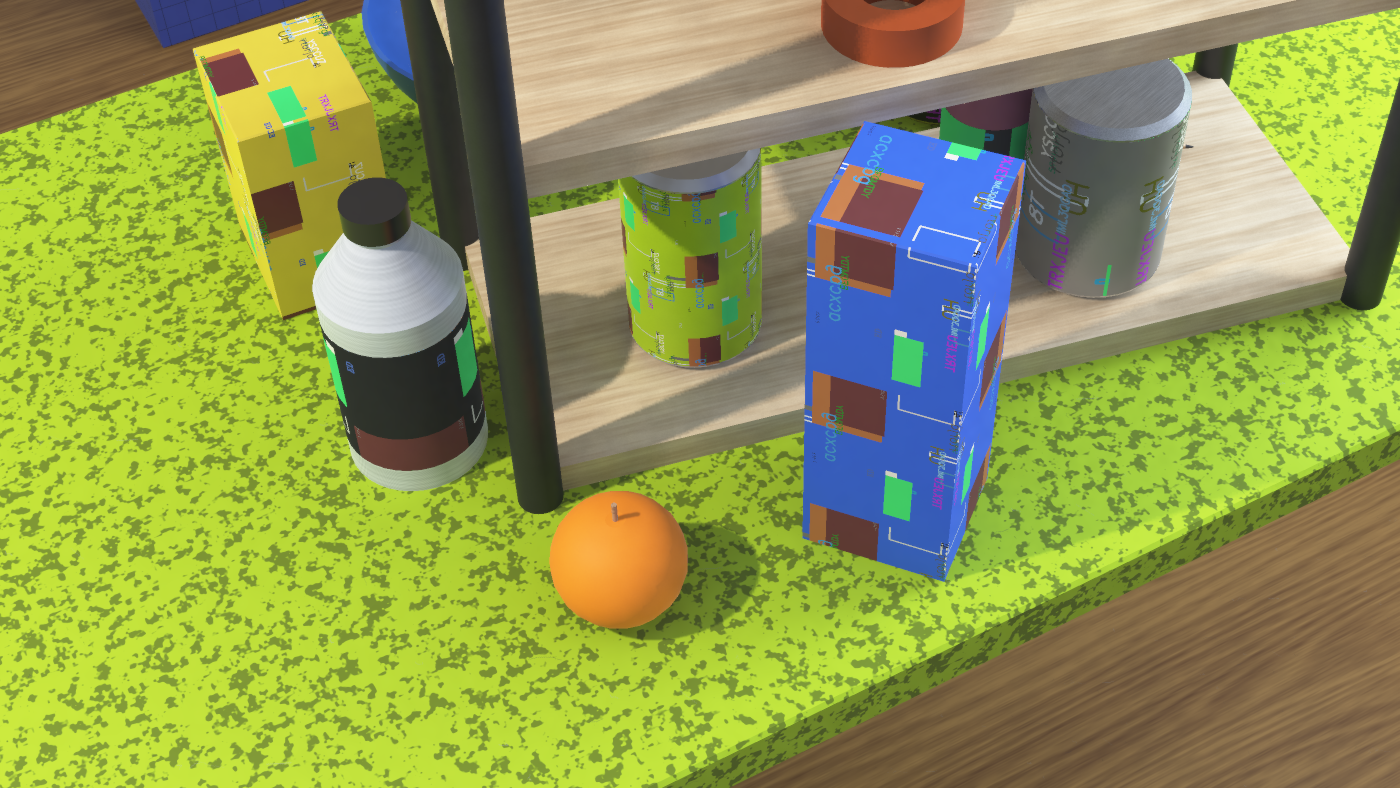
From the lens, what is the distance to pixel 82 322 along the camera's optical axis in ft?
3.424

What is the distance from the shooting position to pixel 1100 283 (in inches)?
39.33

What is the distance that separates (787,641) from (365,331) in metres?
0.230

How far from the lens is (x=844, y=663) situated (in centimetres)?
88.9

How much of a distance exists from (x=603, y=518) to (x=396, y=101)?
0.380 metres

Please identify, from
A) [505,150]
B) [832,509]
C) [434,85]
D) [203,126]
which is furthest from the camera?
[203,126]

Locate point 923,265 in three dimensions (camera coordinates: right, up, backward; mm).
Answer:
(86, 49, -780)

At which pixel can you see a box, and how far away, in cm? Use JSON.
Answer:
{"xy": [289, 144], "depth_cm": 96.5}

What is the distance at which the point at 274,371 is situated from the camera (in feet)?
3.335

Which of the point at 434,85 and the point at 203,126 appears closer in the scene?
the point at 434,85

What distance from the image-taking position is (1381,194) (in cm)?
97.0

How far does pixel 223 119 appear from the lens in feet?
3.199

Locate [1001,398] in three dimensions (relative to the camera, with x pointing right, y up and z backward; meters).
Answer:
(0.148, -0.002, -0.991)

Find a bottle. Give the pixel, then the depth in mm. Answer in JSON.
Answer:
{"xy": [400, 343], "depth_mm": 888}

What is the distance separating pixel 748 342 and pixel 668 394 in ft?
0.156

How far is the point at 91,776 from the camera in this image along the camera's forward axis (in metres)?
0.861

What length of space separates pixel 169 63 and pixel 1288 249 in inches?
72.79

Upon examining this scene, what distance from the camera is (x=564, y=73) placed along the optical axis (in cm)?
84.8

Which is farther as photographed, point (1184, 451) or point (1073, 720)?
point (1073, 720)
